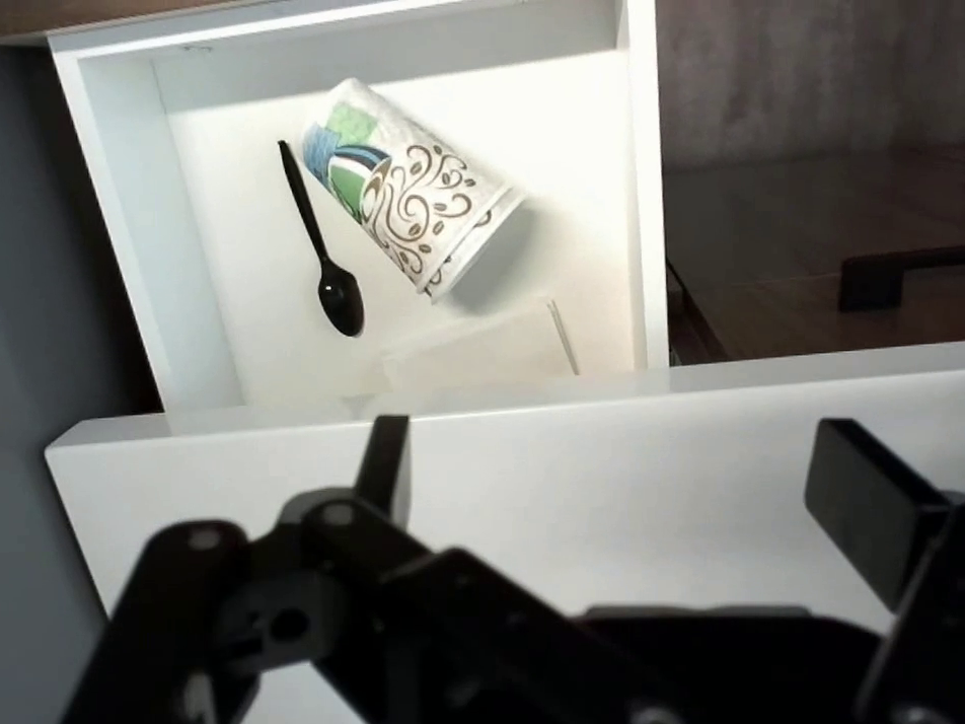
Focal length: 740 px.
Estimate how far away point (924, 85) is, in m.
1.090
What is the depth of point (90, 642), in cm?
46.6
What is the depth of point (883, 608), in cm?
41.5
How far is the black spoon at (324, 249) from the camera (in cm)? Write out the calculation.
Actual size ≈ 12.7 cm
Edge pixels: (294, 159), (353, 337)
Size in pixels = √((353 - 294)² + (337 - 159)²) = 188 px
Distance from the camera = focal length · actual size / size in pixels = 740 · 12.7 / 188 = 50.0 cm
